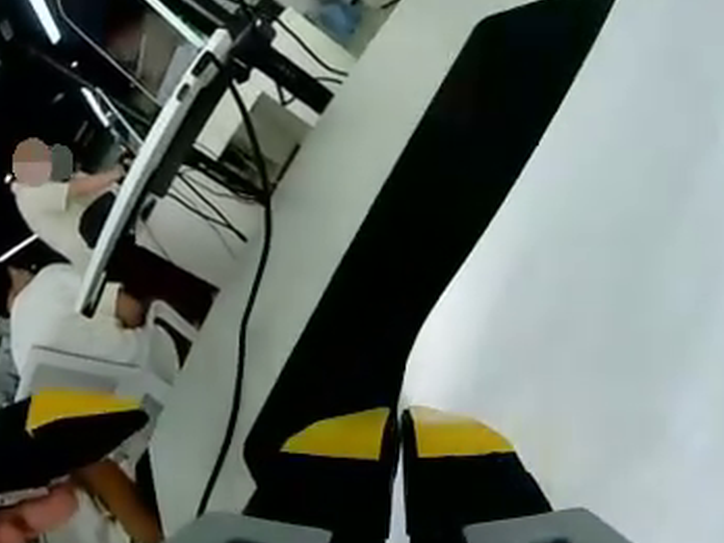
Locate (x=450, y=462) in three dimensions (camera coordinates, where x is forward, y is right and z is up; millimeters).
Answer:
(86, 18, -41)

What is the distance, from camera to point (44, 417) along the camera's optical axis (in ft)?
0.38

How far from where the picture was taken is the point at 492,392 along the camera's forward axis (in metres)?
0.13

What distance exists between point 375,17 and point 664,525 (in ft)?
12.12

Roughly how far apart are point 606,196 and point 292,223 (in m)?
0.24

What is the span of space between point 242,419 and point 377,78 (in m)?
0.28

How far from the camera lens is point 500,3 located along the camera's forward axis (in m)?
0.25

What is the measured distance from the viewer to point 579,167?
0.14 metres

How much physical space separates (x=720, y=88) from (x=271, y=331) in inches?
10.36

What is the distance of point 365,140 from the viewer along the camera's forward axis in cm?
30.2

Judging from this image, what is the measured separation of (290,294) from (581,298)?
19.2cm

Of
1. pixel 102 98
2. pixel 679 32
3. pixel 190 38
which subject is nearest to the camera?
pixel 679 32

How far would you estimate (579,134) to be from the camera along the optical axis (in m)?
0.15

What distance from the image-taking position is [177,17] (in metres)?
0.28

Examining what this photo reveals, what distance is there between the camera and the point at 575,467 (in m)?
0.10

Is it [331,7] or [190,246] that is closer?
[190,246]

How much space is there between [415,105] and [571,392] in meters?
0.22

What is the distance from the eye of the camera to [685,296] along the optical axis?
0.297ft

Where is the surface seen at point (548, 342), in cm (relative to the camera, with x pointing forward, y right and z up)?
(12.1, 5.4, -2.2)

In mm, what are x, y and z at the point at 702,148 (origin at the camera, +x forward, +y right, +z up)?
(100, 103, 34)

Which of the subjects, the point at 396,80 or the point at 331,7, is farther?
the point at 331,7

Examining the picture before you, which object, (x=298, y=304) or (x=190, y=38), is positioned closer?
(x=298, y=304)

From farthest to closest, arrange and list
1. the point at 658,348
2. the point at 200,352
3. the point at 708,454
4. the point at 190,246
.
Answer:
1. the point at 190,246
2. the point at 200,352
3. the point at 658,348
4. the point at 708,454
